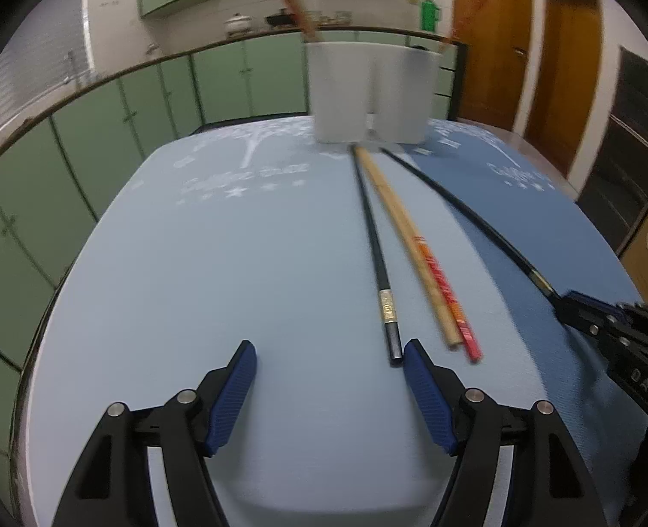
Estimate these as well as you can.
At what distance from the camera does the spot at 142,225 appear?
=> 201 millimetres.
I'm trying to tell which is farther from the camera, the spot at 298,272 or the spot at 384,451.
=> The spot at 298,272.
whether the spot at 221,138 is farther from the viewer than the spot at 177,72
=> No.
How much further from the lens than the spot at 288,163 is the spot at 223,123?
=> 1689 millimetres.
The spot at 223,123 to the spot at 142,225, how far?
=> 2218 millimetres.
